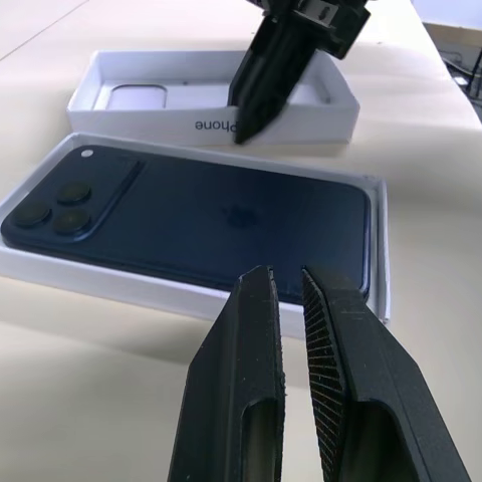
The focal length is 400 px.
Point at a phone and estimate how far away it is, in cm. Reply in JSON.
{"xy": [144, 195], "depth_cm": 18.8}
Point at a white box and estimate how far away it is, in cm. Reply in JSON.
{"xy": [164, 97], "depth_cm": 30.1}
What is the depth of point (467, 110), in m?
0.314
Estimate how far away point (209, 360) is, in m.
0.066
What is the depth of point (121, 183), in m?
0.194
